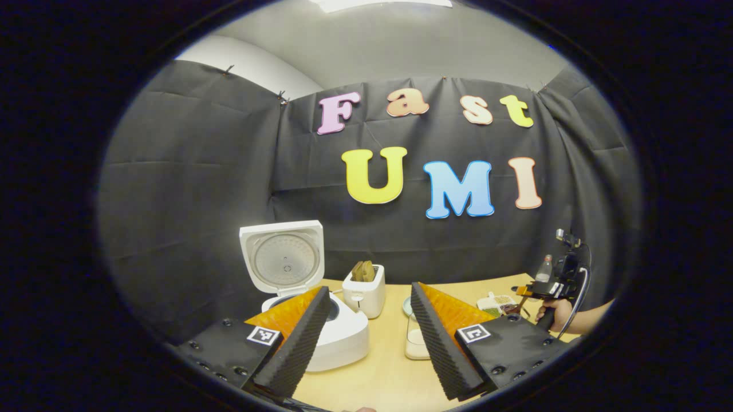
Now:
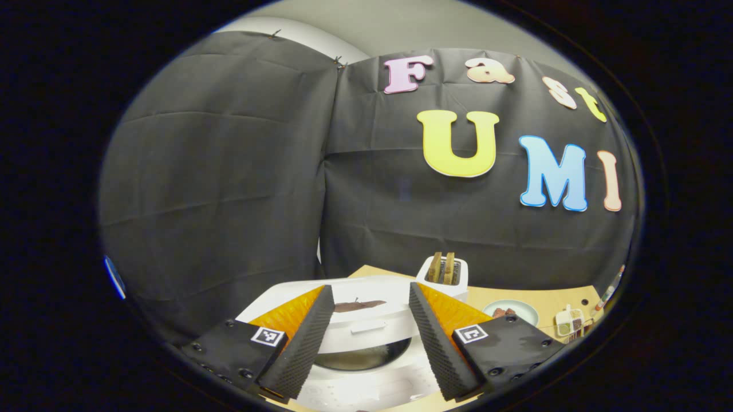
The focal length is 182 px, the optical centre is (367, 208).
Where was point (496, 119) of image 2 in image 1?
[404, 152]
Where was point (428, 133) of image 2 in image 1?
[349, 170]
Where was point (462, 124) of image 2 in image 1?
[377, 160]
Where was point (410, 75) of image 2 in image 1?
[339, 115]
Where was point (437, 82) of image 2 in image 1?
[360, 121]
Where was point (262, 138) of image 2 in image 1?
[222, 182]
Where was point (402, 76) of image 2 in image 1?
[333, 116]
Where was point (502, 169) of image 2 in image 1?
[412, 192]
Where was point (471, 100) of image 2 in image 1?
[386, 136]
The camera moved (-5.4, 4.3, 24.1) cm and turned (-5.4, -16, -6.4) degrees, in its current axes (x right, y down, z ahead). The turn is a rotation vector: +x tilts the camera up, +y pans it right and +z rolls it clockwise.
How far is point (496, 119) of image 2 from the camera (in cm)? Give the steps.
Match in image 1: (404, 152)
Lens distortion: too large to triangulate
Depth ≈ 52.6 cm
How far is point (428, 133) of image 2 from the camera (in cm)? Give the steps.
Match in image 1: (349, 170)
Lens distortion: too large to triangulate
Depth ≈ 68.9 cm
